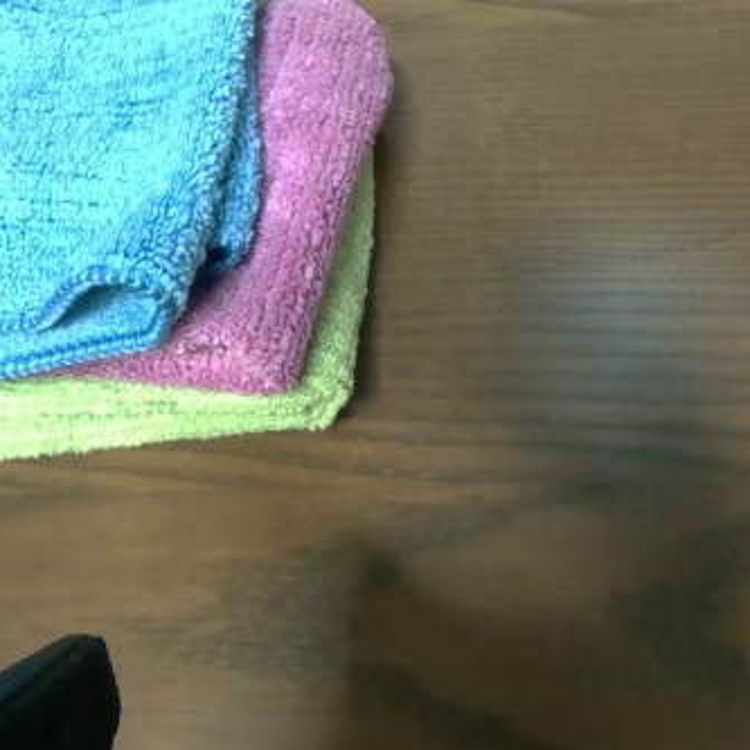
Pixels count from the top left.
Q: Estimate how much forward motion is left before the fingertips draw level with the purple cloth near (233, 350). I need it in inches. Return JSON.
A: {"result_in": 3.5}
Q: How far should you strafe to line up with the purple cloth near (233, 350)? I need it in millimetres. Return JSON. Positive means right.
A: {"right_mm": -47}
